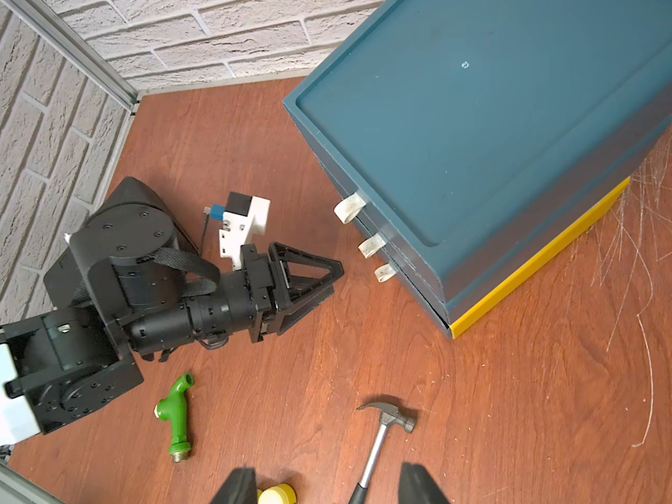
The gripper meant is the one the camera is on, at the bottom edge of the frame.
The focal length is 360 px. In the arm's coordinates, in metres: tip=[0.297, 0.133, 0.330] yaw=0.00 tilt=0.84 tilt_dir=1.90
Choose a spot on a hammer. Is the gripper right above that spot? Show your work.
Hammer: pixel (390, 416)
Spot straight below the gripper: (432, 433)
Gap right in the image ≈ -0.041 m
Gap up in the image ≈ 0.015 m
Image right, in the arm's axes = (cos(yaw), sin(yaw)) = (cos(0.00), sin(0.00)) = (1.000, 0.000)
Image up, in the arm's axes = (-sin(yaw), cos(yaw)) = (0.000, 1.000)
Move = gap right · image right + gap up · image up = -0.041 · (1.000, 0.000) + 0.015 · (0.000, 1.000) = (-0.041, 0.015) m
New position = tip + move = (0.297, 0.133) + (-0.041, 0.015) = (0.256, 0.148) m
Length of the move = √((-0.041)² + 0.015²) = 0.044 m
Lined up (within 0.02 m)? 0.044 ≥ 0.02, so no
